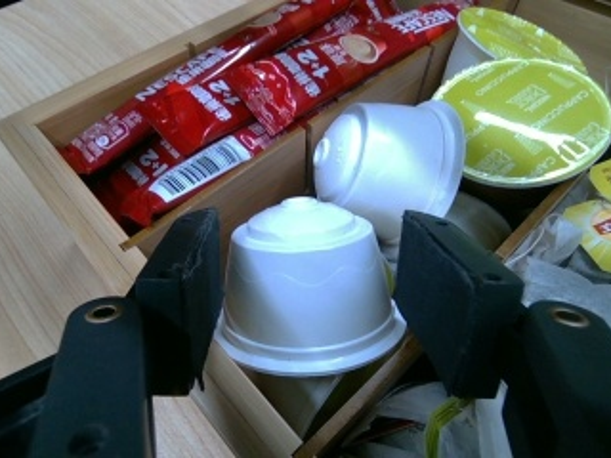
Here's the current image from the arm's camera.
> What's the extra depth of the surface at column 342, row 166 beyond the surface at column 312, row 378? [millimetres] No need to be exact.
about 38 millimeters
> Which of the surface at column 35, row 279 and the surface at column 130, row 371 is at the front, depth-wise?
the surface at column 130, row 371
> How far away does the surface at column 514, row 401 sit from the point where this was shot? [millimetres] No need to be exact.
about 67 millimeters
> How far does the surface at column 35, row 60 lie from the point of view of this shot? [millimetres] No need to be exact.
about 284 millimeters
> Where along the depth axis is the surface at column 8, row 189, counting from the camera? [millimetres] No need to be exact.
about 215 millimeters
